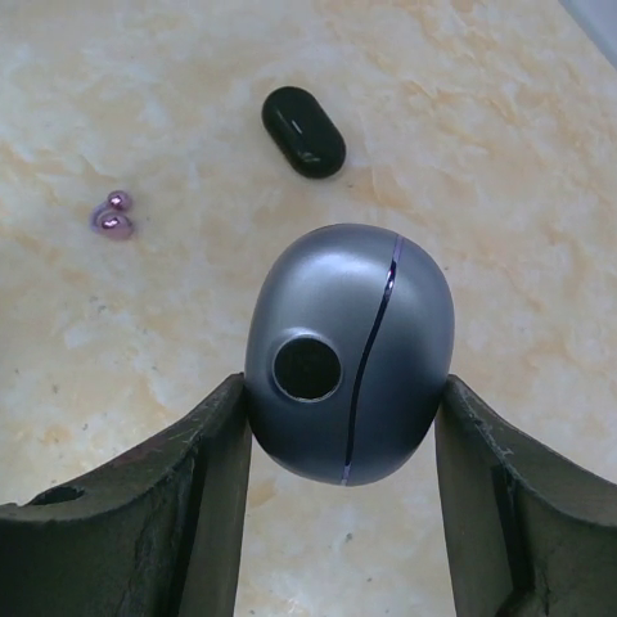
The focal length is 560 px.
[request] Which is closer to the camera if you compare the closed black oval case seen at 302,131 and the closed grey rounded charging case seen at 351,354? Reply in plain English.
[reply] It's the closed grey rounded charging case.
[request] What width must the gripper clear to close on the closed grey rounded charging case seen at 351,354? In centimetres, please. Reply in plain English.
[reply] Maybe 4.6 cm.
